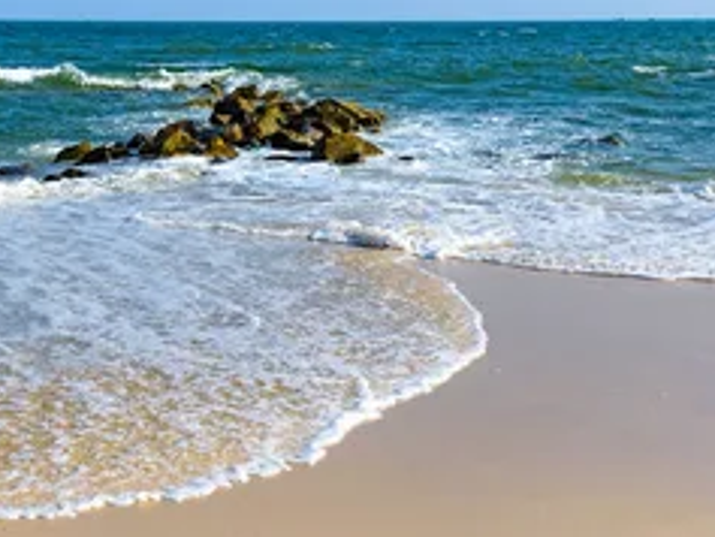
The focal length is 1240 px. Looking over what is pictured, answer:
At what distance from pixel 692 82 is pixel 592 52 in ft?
73.7

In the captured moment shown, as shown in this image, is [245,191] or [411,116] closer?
[245,191]

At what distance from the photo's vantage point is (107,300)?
8765 mm

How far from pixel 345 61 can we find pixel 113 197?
3560 cm

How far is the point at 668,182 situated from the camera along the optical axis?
16.4 metres

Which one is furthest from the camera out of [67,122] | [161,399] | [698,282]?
[67,122]

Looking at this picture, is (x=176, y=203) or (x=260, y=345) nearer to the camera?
(x=260, y=345)

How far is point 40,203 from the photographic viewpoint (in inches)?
564

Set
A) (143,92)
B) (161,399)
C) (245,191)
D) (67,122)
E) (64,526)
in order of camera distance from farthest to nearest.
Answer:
(143,92), (67,122), (245,191), (161,399), (64,526)

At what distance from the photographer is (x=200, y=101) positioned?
30.9 metres

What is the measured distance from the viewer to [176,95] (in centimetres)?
3386

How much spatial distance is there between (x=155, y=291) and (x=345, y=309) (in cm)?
146

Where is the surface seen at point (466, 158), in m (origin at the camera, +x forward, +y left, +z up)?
(18.98, -1.61, 1.63)

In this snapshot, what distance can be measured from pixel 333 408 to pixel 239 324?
6.29ft

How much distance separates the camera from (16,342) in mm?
7443

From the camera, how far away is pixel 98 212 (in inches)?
529

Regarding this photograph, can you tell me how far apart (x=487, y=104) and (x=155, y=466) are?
1011 inches

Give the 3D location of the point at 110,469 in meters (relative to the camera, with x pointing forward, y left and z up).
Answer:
(5.35, 1.09, -0.89)

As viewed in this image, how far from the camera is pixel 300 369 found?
7082mm

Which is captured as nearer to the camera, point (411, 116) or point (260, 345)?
point (260, 345)

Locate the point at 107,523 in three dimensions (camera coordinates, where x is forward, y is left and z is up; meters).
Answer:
(4.79, 1.00, -1.01)

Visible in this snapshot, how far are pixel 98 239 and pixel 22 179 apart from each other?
5354 millimetres

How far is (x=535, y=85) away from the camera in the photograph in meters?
36.6
